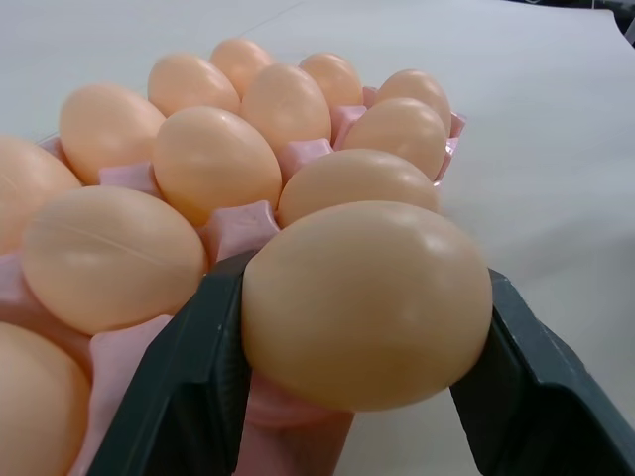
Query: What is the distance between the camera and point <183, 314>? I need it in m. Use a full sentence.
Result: From where the picture was taken, point <183, 314> is about 0.069 metres away.
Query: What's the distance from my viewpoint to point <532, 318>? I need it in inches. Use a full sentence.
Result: From the lens, point <532, 318> is about 2.7 inches away.
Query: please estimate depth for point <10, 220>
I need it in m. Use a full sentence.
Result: In this image, the depth of point <10, 220> is roughly 0.107 metres.
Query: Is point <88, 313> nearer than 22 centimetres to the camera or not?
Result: Yes.
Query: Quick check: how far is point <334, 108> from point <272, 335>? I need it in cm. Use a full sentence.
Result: The segment joining point <334, 108> and point <272, 335> has a length of 12.4 centimetres.
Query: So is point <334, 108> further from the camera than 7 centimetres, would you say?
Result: Yes.
